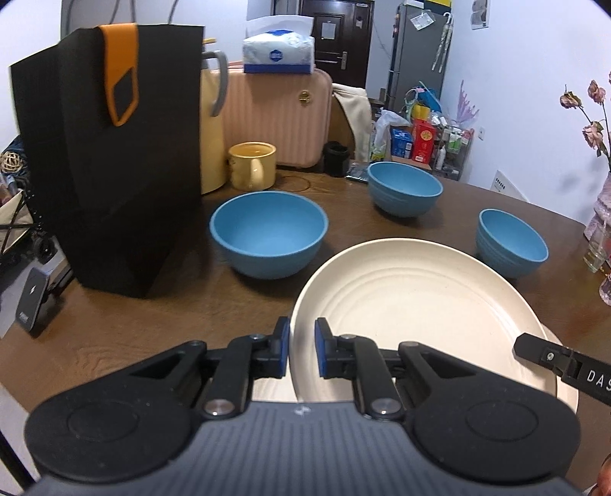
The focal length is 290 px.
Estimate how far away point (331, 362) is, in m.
0.10
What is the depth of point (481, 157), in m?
1.66
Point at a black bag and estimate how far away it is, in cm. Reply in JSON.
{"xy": [113, 148], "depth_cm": 23.3}
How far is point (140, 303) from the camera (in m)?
0.33
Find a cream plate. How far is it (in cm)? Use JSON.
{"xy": [391, 292], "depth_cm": 20.6}
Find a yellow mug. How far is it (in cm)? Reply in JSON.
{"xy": [251, 161], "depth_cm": 51.9}
